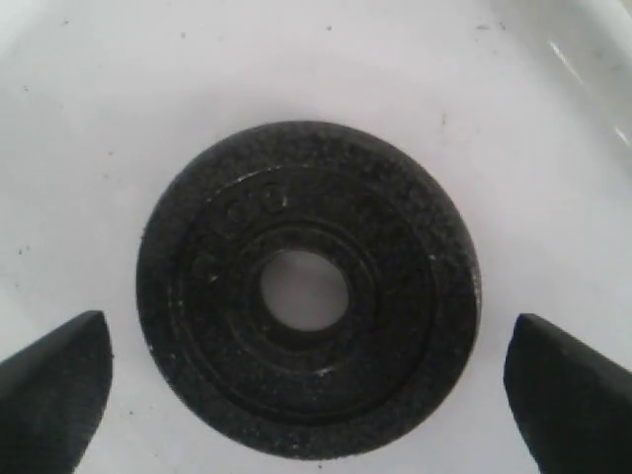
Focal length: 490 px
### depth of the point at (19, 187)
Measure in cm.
15.1 centimeters

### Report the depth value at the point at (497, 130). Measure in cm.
12.9 centimeters

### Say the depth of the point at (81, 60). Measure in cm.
14.2 centimeters

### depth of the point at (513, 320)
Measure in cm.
13.6 centimeters

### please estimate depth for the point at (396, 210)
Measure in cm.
12.1 centimeters

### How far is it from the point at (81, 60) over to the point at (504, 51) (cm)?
11.7 centimeters

